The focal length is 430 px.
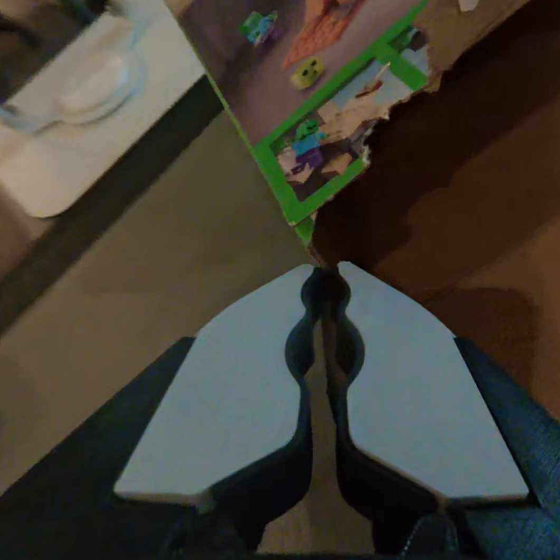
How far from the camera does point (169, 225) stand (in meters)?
0.303

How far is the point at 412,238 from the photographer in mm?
217

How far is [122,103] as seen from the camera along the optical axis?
37.3 centimetres

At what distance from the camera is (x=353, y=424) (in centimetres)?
7.3

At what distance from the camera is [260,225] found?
27.6 cm

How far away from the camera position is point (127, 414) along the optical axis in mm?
78

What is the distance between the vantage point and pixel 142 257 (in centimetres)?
29.9

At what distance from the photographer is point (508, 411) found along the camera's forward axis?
0.237 ft

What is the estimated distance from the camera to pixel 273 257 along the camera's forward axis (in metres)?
0.262
